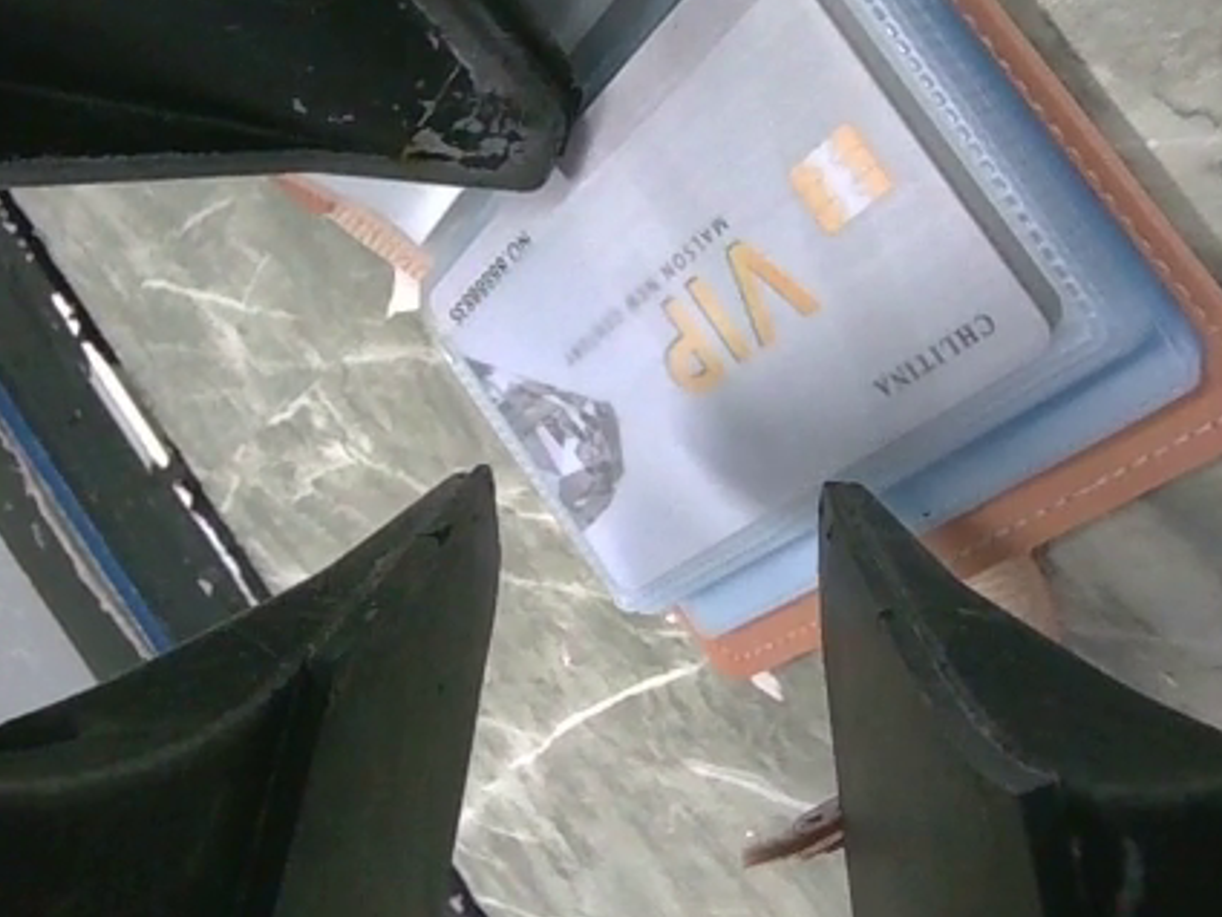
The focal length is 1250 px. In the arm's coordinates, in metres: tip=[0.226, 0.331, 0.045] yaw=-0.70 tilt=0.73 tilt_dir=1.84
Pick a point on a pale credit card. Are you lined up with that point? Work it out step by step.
Pale credit card: pixel (724, 309)
Spot straight below the gripper: (735, 440)
Error right in the picture ≈ -0.002 m
Error up in the picture ≈ 0.018 m
Picture right, in the arm's axes = (cos(yaw), sin(yaw)) = (cos(-0.70), sin(-0.70)) = (0.765, -0.644)
Picture up, in the arm's axes = (-sin(yaw), cos(yaw)) = (0.644, 0.765)
Move = error right · picture right + error up · picture up = -0.002 · (0.765, -0.644) + 0.018 · (0.644, 0.765) = (0.010, 0.015) m
Target = tip + move = (0.226, 0.331) + (0.010, 0.015) = (0.236, 0.346) m
Distance to move = √(0.010² + 0.015²) = 0.018 m
Lined up (within 0.02 m)? 0.018 < 0.02, so yes
